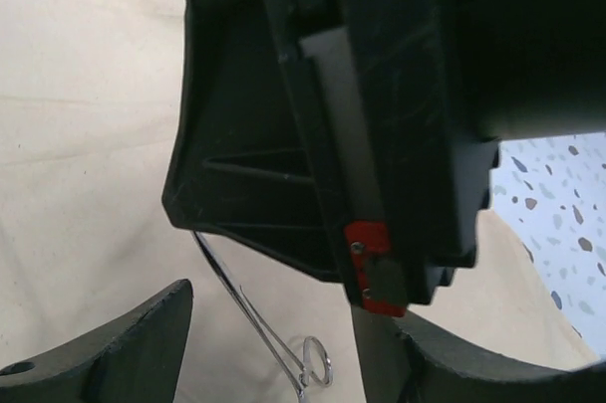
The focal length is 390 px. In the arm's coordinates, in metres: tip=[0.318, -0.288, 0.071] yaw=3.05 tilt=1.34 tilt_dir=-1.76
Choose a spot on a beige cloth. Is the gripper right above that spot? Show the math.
Beige cloth: pixel (75, 69)
Going straight down, the gripper lands at: (230, 320)
Gap right in the picture ~ -0.100 m
Gap up in the picture ~ 0.128 m
Picture right, in the arm's axes = (cos(yaw), sin(yaw)) = (cos(3.05), sin(3.05)) = (-0.996, 0.091)
Picture up, in the arm's axes = (-sin(yaw), cos(yaw)) = (-0.091, -0.996)
Move = gap right * picture right + gap up * picture up = -0.100 * (-0.996, 0.091) + 0.128 * (-0.091, -0.996) = (0.088, -0.137) m
New position = tip + move = (0.318, -0.288) + (0.088, -0.137) = (0.406, -0.425) m
Length of the move = sqrt(0.088**2 + (-0.137)**2) = 0.163 m
Lined up (within 0.02 m)? 0.163 >= 0.02, so no
